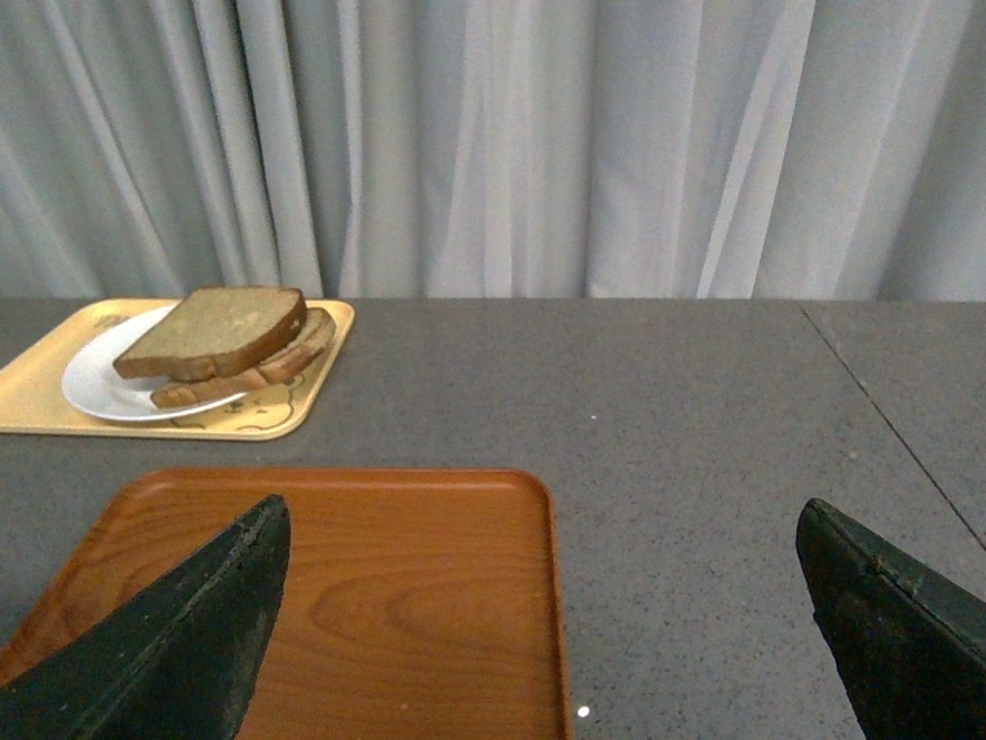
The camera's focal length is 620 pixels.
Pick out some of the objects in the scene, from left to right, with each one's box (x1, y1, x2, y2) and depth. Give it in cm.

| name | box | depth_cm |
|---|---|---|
| yellow tray | [0, 299, 354, 441] | 54.9 |
| brown wooden tray | [0, 469, 572, 740] | 36.3 |
| white plate | [62, 305, 245, 422] | 54.6 |
| bread slice | [112, 287, 307, 382] | 50.4 |
| bread slice | [151, 308, 336, 409] | 53.0 |

